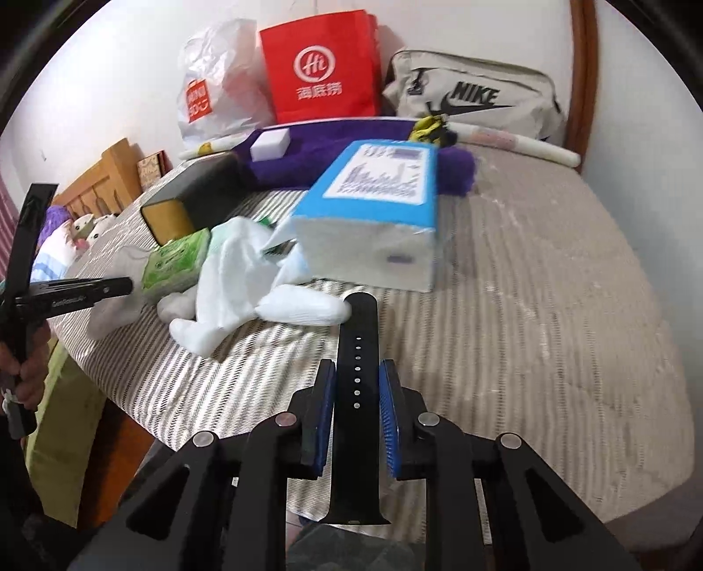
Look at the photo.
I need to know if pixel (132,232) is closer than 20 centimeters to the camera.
no
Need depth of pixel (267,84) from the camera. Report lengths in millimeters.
468 millimeters
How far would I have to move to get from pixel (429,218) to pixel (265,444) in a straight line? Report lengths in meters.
0.14 meters
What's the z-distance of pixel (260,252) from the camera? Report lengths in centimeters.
20 centimeters
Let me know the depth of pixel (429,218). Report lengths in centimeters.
15 centimeters
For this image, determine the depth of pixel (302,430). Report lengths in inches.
3 inches
